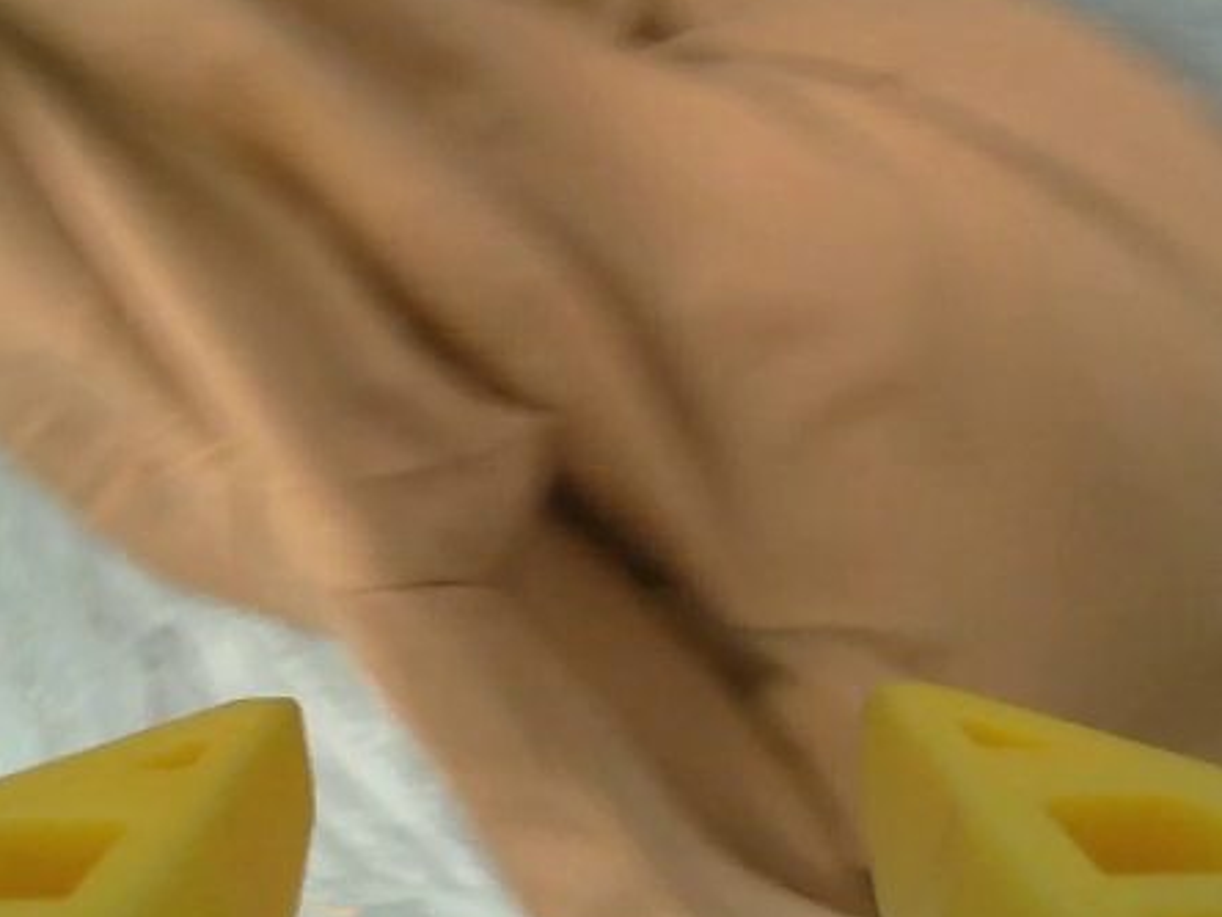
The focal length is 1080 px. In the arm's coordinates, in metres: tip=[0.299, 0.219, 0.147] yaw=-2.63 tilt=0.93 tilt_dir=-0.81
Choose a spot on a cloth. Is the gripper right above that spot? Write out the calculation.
Cloth: pixel (617, 298)
Spot straight below the gripper: (780, 791)
Offset right in the picture ≈ -0.016 m
Offset up in the picture ≈ 0.082 m
Picture right, in the arm's axes = (cos(yaw), sin(yaw)) = (cos(-2.63), sin(-2.63)) = (-0.872, -0.490)
Picture up, in the arm's axes = (-sin(yaw), cos(yaw)) = (0.490, -0.872)
Move = offset right * picture right + offset up * picture up = -0.016 * (-0.872, -0.490) + 0.082 * (0.490, -0.872) = (0.054, -0.064) m
Target = tip + move = (0.299, 0.219) + (0.054, -0.064) = (0.353, 0.155) m
Length of the move = sqrt(0.054^2 + (-0.064)^2) = 0.084 m
Lined up (within 0.02 m)? 0.084 >= 0.02, so no
